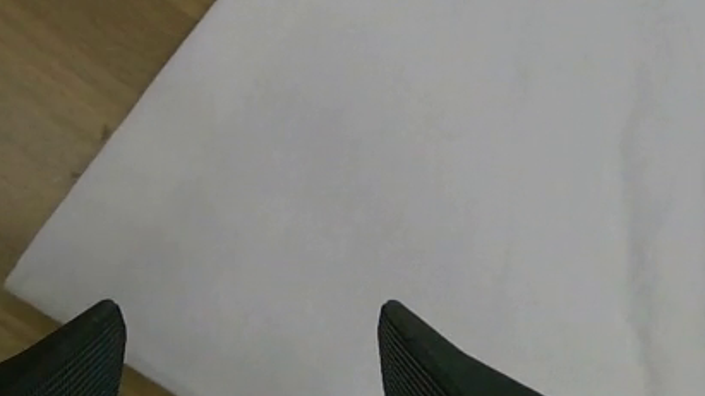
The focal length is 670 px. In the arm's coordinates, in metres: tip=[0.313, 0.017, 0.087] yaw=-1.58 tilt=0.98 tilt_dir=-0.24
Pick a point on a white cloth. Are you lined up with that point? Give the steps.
White cloth: pixel (501, 90)
Where the gripper would land if lowered vertically: (187, 307)
Offset right in the picture: about 0.118 m
Offset up in the picture: about 0.080 m
Picture right, in the arm's axes = (cos(yaw), sin(yaw)) = (cos(-1.58), sin(-1.58)) = (-0.009, -1.000)
Picture up, in the arm's axes = (-sin(yaw), cos(yaw)) = (1.000, -0.009)
Move = offset right * picture right + offset up * picture up = 0.118 * (-0.009, -1.000) + 0.080 * (1.000, -0.009) = (0.079, -0.119) m
New position = tip + move = (0.313, 0.017) + (0.079, -0.119) = (0.392, -0.102) m
Distance to move = sqrt(0.079^2 + (-0.119)^2) = 0.143 m
Lined up (within 0.02 m)? 0.143 >= 0.02, so no
